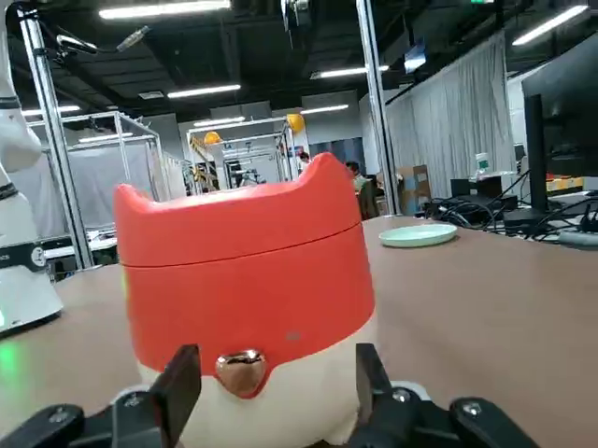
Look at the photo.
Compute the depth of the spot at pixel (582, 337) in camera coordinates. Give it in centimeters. 33.2
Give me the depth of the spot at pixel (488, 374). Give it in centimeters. 29.7
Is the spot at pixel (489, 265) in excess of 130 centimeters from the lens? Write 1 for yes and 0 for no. 0
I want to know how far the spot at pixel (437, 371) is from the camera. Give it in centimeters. 31.4
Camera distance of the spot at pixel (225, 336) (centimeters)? 19.0
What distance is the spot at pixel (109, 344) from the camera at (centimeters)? 49.5
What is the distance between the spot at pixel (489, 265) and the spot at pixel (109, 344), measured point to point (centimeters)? 58.9
